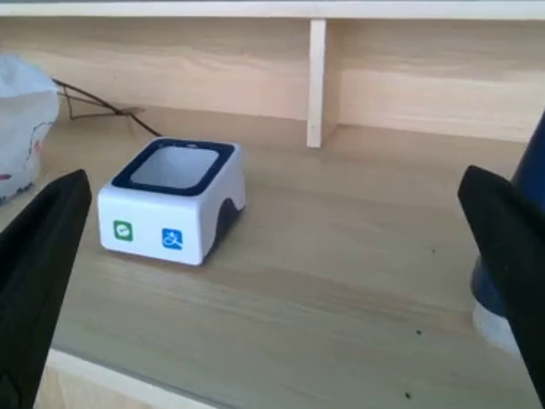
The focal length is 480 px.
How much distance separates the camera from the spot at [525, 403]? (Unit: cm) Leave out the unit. 24.6
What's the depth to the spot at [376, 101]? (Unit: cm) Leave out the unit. 60.1
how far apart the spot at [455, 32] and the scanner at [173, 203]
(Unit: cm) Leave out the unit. 38.0
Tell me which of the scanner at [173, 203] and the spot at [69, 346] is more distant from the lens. scanner at [173, 203]
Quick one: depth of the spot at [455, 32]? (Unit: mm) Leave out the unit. 538
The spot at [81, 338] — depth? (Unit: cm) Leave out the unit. 29.1
